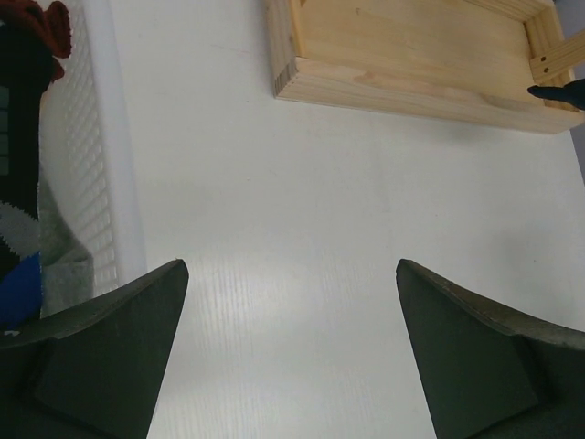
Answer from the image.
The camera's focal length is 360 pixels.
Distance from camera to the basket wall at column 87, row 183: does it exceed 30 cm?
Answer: no
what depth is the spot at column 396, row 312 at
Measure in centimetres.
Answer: The spot at column 396, row 312 sits about 39.7 cm away.
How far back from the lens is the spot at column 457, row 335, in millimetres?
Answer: Close to 95 mm.
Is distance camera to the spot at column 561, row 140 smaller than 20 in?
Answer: no
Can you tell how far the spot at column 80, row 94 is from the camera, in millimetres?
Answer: Approximately 225 mm.
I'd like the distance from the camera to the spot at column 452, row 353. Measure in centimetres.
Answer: Maybe 9.8 cm.
